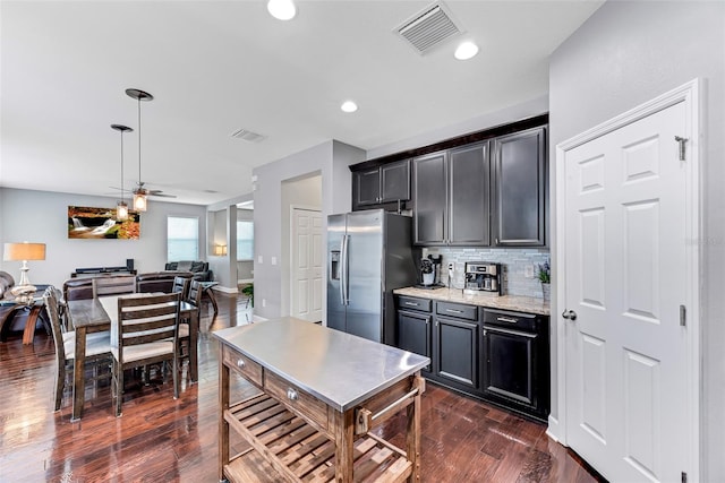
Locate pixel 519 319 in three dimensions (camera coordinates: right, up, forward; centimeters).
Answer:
(127, -63, 244)

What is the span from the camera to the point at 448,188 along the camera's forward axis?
10.6 ft

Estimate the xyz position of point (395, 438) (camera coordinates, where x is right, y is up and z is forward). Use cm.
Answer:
(24, -144, 220)

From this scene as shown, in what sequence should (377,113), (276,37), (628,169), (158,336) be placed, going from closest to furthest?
(628,169) → (276,37) → (158,336) → (377,113)

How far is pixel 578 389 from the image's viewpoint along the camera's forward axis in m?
1.98

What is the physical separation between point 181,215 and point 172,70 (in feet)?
27.7

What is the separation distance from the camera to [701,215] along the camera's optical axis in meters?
1.30

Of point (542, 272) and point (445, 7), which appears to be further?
point (542, 272)

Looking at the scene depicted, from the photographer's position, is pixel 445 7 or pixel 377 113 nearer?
pixel 445 7

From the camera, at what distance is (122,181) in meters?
6.34

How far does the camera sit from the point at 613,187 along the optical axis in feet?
5.68

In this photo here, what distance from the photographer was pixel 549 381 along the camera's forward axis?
7.59 ft

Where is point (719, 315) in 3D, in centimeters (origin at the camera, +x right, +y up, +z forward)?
(148, -31, 125)

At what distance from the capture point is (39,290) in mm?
5902

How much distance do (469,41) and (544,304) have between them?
214cm

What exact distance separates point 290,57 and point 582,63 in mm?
2001

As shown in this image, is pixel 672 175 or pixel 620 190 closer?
pixel 672 175

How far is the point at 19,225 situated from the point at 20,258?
517 cm

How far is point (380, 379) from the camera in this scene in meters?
1.20

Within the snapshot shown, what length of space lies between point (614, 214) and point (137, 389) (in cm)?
418

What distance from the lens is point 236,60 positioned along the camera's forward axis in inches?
89.8

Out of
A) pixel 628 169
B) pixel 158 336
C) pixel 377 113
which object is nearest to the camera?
pixel 628 169

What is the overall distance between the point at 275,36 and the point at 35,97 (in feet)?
8.45
